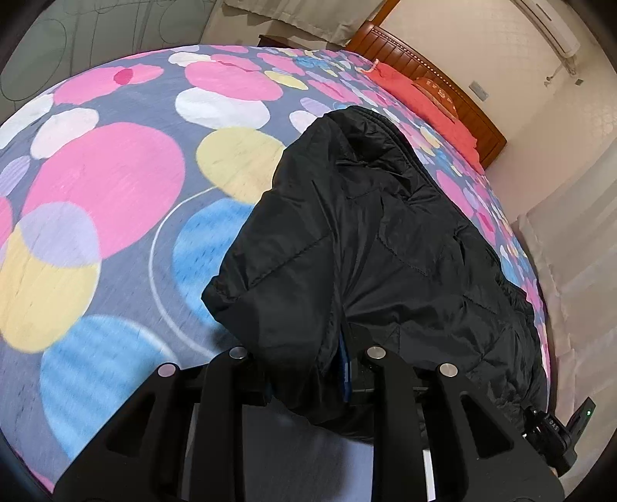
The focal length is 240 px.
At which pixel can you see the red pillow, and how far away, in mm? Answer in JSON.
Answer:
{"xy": [424, 104], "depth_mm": 1078}

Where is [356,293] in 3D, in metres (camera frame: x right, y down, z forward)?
(0.028, 0.026, 0.141)

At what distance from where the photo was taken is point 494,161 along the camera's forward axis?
4.567 ft

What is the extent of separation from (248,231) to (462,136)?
1582 mm

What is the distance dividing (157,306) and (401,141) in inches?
10.74

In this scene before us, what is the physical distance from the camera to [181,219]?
147 millimetres

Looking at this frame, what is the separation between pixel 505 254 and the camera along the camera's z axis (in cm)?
56.5

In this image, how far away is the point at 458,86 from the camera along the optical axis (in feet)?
3.930

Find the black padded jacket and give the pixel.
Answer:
(386, 239)

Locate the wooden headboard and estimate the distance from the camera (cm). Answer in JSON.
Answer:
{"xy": [436, 73], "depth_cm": 119.7}

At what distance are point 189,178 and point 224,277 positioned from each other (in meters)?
0.110

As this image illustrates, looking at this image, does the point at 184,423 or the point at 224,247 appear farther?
the point at 224,247

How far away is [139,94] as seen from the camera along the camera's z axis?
0.589 ft

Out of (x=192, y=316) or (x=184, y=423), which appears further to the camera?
(x=192, y=316)

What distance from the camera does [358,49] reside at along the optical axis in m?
1.234

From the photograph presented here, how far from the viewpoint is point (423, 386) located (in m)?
0.061

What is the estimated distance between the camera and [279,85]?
35.2 cm

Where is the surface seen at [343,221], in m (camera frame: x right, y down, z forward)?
(0.022, -0.019, 0.153)

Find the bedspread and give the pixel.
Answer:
(108, 185)

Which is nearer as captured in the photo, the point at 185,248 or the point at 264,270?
the point at 264,270

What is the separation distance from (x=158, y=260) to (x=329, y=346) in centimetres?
11.3
